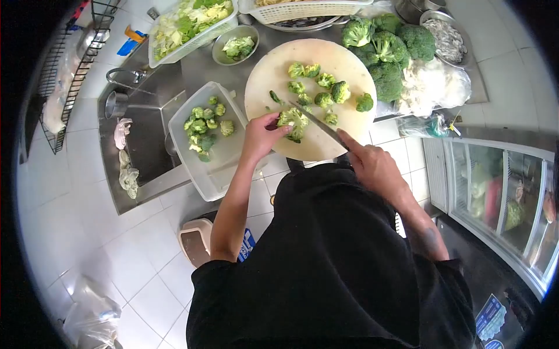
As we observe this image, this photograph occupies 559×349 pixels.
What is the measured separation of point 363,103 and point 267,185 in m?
1.099

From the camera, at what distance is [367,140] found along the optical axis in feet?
4.381

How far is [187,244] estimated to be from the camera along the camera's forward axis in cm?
95.4

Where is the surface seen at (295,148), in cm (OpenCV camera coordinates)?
(0.3, -8.0, 47.1)

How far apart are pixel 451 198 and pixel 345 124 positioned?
1.058 metres

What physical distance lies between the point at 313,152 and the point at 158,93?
3.882 ft

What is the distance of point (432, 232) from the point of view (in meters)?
0.275

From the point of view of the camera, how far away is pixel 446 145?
93.7 centimetres

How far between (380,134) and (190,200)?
5.145 ft

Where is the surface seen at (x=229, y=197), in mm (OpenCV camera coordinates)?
(-133, 38, 357)

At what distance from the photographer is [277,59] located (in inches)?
16.98

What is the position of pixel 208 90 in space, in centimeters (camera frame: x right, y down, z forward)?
(-30.6, -32.0, 53.9)

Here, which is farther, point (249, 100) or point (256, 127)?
point (249, 100)

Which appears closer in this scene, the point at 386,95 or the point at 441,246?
the point at 441,246

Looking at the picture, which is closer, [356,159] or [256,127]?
[356,159]

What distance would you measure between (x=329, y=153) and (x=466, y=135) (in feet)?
2.378

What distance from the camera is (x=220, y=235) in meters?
0.355

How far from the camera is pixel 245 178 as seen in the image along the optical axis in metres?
0.364

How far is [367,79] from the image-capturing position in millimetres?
411

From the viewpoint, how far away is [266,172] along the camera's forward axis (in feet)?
4.652

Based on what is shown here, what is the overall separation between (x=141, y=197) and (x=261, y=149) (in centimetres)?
85.0
